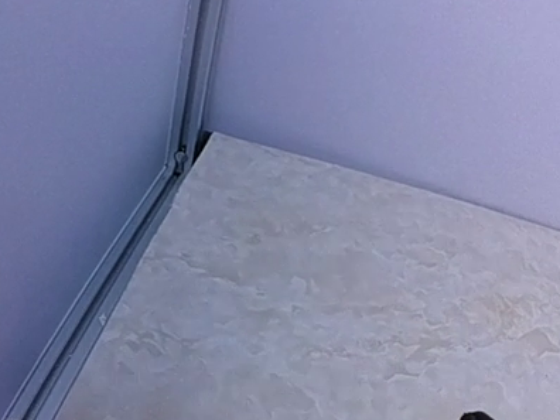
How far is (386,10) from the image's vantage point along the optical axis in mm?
440

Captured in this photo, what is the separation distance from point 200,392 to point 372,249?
20.6cm

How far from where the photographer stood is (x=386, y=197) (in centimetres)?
49.8

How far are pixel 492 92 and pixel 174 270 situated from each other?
0.352 meters

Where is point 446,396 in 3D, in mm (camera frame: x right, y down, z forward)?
(115, 127, 314)

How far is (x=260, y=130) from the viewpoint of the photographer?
53.2 cm

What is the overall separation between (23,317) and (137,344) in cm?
7.3

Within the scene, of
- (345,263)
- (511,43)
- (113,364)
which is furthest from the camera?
(511,43)

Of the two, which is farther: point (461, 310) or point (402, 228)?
point (402, 228)

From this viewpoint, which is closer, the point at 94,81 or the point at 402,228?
the point at 94,81

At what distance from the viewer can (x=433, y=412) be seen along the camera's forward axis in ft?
0.988

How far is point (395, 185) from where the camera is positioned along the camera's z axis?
1.709ft

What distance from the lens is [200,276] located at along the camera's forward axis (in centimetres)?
35.5

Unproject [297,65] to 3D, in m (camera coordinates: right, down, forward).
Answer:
(0.019, -0.143, 0.485)

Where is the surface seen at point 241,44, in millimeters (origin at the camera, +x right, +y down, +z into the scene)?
(-37, -166, 481)

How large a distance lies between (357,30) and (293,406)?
0.342 metres

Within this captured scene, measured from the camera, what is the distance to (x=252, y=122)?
0.528 meters

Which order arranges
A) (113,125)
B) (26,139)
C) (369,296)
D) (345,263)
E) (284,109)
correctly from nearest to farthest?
(26,139) → (113,125) → (369,296) → (345,263) → (284,109)

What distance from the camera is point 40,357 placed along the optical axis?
0.289 meters

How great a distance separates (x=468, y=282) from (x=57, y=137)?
1.140 feet

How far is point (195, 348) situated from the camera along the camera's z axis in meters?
0.303

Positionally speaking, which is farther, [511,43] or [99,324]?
[511,43]

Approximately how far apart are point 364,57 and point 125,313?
32.5cm
